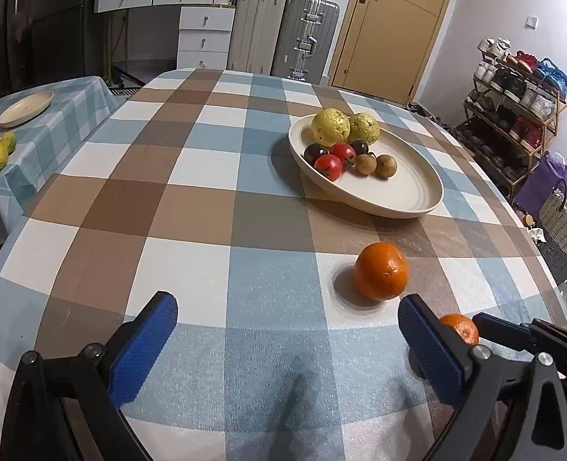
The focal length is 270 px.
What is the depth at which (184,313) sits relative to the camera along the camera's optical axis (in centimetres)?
17.6

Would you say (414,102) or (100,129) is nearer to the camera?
(100,129)

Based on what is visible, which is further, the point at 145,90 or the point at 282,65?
the point at 282,65

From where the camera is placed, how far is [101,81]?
71.4 centimetres

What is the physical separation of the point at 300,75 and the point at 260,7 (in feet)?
2.106

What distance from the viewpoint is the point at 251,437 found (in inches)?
5.01

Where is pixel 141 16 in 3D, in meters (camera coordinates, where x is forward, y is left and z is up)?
(1.498, 1.264, 1.850)

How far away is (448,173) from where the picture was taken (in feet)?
1.411

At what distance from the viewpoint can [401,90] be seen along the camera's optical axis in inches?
97.44

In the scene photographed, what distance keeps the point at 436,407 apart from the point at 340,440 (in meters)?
0.087

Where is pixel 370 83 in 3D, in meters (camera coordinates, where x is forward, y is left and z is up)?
(2.430, -0.938, 1.567)

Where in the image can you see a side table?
(38, 121)

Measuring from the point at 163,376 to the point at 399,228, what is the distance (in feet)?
0.905

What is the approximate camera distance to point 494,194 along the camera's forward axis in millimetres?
435

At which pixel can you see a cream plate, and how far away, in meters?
(406, 199), 0.320 meters

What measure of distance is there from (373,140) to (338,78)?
2510 millimetres

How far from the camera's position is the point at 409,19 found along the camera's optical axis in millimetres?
1813

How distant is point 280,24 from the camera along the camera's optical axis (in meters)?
1.500

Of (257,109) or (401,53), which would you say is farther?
(401,53)
